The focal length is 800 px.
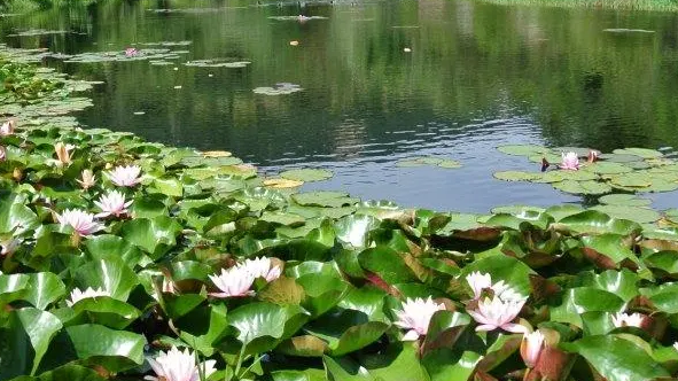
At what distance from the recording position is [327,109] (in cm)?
638

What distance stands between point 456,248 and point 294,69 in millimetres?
6342

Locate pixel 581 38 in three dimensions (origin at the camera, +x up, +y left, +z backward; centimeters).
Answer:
(219, -344, -1199)

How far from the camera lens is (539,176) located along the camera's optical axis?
4.17 metres

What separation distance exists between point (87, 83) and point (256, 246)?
5642 millimetres

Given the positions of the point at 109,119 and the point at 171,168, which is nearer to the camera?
the point at 171,168

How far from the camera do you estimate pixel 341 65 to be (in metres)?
9.04

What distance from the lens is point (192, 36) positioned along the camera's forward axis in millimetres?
12906

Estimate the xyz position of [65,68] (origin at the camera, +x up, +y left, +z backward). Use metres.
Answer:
(1.36, 3.03, -8.60)

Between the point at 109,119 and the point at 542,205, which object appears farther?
the point at 109,119

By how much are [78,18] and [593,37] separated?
11815 millimetres

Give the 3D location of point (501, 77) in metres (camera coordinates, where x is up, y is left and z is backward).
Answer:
(1.12, -1.60, -8.19)

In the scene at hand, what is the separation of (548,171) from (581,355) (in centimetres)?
282

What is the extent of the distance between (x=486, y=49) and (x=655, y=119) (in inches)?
191

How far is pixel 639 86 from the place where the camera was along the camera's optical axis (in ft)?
24.7

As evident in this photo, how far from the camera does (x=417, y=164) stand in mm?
4575

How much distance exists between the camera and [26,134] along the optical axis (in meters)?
4.34

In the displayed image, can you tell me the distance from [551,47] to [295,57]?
3434 millimetres

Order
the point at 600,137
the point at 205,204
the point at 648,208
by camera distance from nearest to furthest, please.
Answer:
the point at 205,204, the point at 648,208, the point at 600,137

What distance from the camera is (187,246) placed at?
256 centimetres

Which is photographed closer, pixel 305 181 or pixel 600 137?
pixel 305 181

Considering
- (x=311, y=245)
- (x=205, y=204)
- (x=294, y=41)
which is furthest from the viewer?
(x=294, y=41)

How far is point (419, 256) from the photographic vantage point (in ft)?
7.47
